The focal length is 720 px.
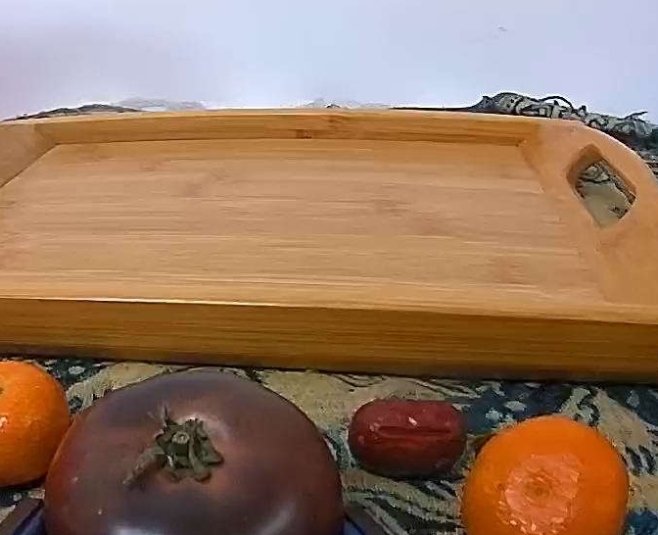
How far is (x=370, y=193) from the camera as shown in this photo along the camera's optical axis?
35.5 cm

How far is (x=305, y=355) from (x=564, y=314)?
8.0cm

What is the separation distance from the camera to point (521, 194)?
0.36m

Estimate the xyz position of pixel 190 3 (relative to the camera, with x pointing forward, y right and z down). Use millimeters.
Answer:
(657, -123, -253)

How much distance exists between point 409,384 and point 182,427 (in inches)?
4.36

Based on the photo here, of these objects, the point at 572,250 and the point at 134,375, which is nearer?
the point at 134,375

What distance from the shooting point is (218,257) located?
29.1 cm

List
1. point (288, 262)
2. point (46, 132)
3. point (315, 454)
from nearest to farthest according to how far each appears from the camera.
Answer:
point (315, 454)
point (288, 262)
point (46, 132)

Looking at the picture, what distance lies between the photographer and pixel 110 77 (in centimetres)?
68.6

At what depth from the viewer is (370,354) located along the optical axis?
0.22 m

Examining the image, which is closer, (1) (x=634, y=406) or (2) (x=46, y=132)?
(1) (x=634, y=406)

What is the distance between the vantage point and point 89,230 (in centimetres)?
31.8

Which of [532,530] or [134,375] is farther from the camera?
[134,375]

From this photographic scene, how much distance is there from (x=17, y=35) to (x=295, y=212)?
1.622 feet

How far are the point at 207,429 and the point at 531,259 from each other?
19.5 cm

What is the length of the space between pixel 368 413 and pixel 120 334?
8.7 cm

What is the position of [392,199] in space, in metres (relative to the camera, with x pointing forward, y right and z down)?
(0.346, 0.030, -0.032)

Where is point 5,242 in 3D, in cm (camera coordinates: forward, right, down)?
(30.7, -14.5, -1.3)

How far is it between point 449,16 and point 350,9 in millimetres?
93

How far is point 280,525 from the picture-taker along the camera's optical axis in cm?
11.7

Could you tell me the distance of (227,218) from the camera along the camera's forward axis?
325 millimetres

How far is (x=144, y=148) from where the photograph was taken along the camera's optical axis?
434mm

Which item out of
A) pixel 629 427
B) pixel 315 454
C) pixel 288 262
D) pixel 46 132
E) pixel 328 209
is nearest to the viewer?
pixel 315 454
